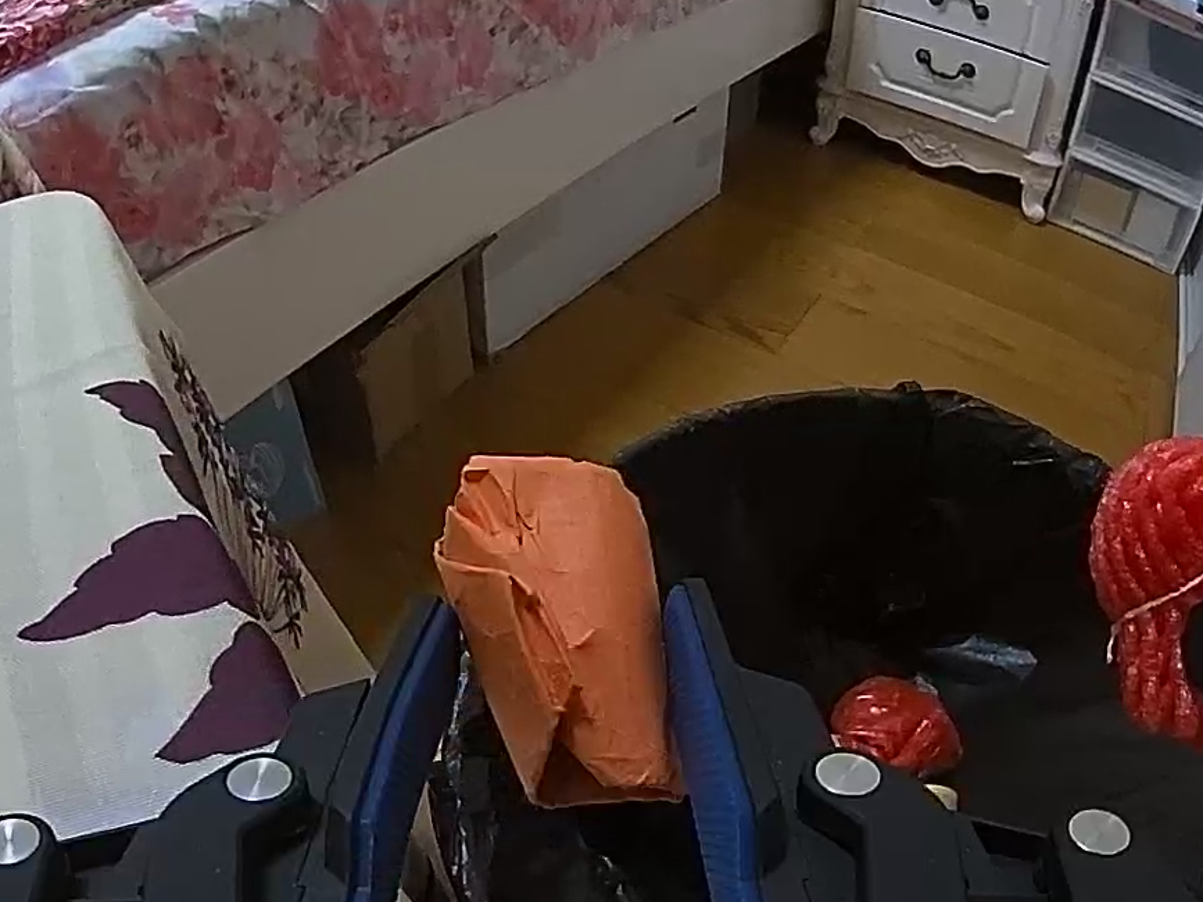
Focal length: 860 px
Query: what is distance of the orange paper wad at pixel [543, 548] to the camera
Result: ~115 mm
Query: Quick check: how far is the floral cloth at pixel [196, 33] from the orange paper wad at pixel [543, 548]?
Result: ~587 mm
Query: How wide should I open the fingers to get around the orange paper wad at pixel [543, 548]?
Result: ~26 mm
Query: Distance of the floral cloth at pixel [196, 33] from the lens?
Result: ~550 mm
